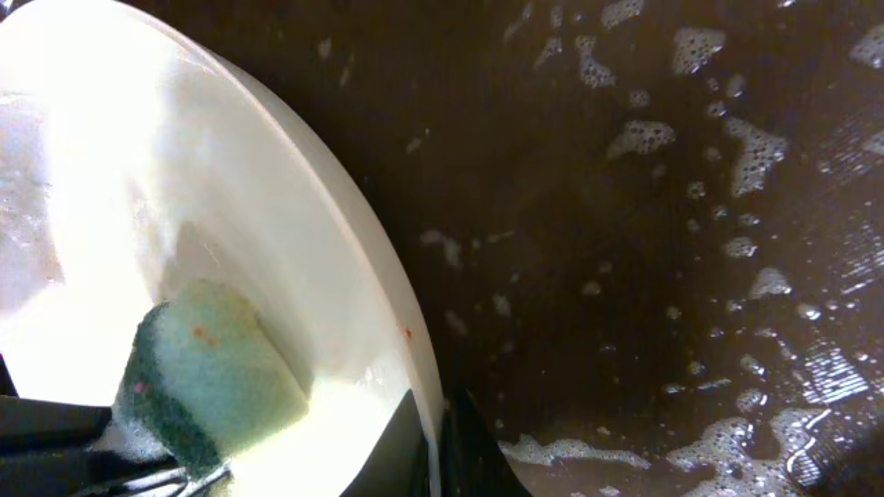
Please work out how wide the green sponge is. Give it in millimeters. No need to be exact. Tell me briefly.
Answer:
The real-world width of the green sponge is close to 42 mm.
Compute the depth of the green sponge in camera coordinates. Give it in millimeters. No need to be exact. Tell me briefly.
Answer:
The camera sees the green sponge at a depth of 101 mm.
